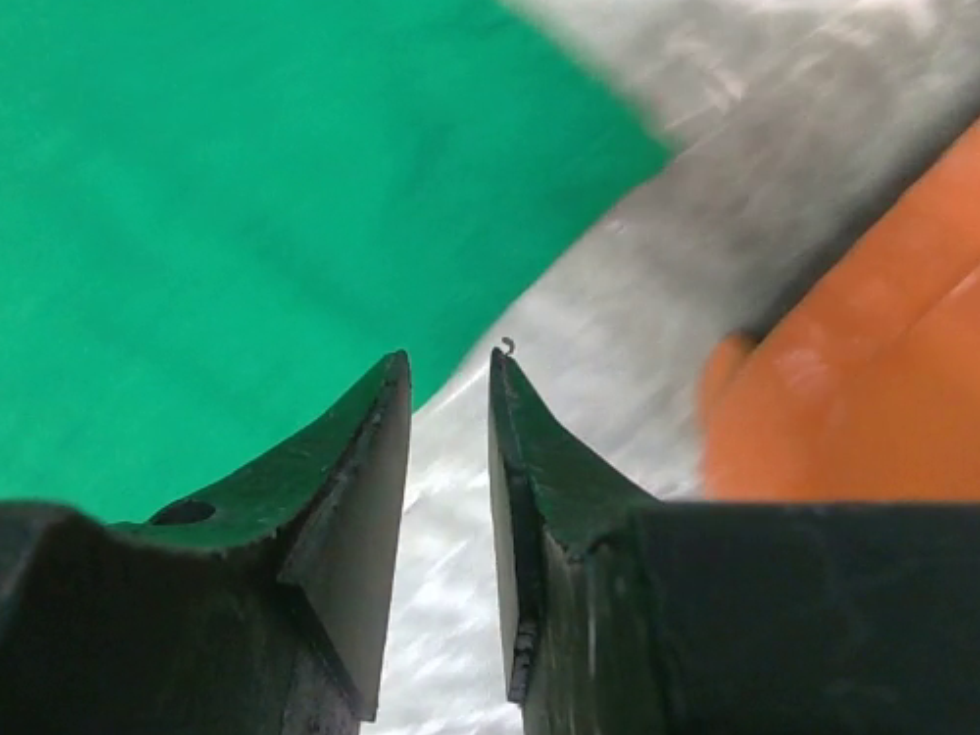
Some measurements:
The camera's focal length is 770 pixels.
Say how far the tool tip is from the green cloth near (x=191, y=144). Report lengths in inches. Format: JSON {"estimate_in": 4.2}
